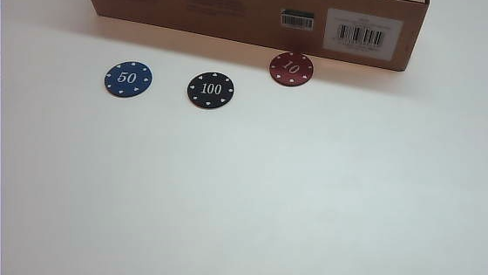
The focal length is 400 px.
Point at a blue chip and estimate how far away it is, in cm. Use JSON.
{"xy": [128, 79], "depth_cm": 33.4}
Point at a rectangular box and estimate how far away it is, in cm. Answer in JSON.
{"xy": [253, 7], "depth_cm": 32.8}
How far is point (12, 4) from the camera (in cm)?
38.2
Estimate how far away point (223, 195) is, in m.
0.283
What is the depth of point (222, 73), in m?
0.342
